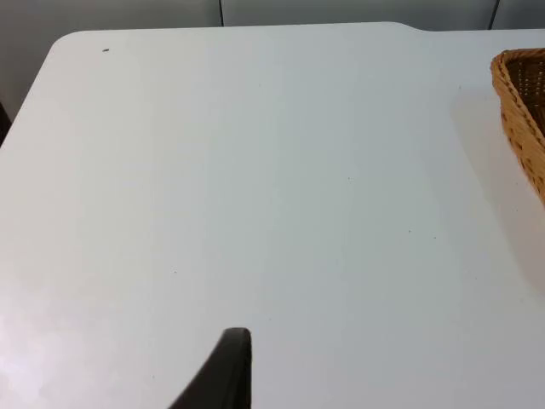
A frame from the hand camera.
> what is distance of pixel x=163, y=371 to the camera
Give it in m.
It's about 0.374 m away.
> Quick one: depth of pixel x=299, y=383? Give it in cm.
Maybe 37.1 cm.
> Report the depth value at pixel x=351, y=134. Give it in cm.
57.4 cm.
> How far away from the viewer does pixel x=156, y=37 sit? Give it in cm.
Roughly 70.9 cm.
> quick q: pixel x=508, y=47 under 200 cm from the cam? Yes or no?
yes
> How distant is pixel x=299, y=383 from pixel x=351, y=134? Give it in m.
The distance is about 0.297 m.
